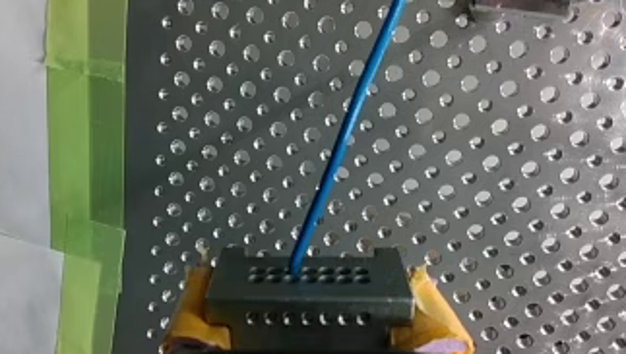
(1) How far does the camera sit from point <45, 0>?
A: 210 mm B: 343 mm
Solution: B
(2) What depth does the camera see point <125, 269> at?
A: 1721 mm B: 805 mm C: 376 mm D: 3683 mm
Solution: C
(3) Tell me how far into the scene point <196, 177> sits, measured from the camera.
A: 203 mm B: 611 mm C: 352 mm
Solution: C
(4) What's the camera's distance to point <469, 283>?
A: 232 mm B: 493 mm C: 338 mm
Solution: C
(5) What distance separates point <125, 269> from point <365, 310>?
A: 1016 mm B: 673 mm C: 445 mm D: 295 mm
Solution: D
